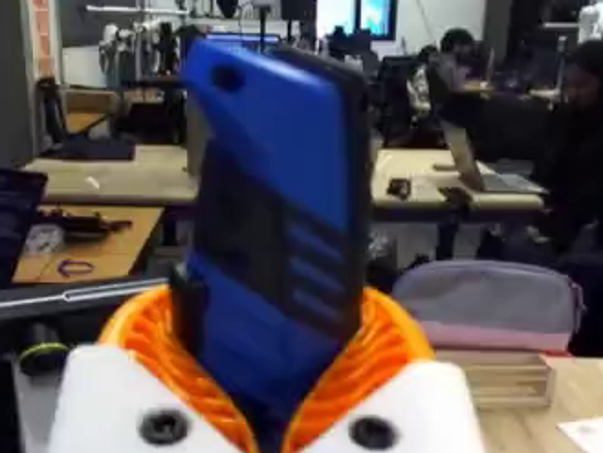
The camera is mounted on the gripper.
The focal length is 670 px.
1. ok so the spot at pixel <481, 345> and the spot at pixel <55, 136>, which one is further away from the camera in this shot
The spot at pixel <55, 136>
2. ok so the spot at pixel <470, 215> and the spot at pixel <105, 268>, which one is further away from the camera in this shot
The spot at pixel <470, 215>
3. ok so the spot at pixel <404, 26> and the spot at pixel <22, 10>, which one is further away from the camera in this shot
The spot at pixel <404, 26>
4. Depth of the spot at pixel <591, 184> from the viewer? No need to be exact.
2.4 meters
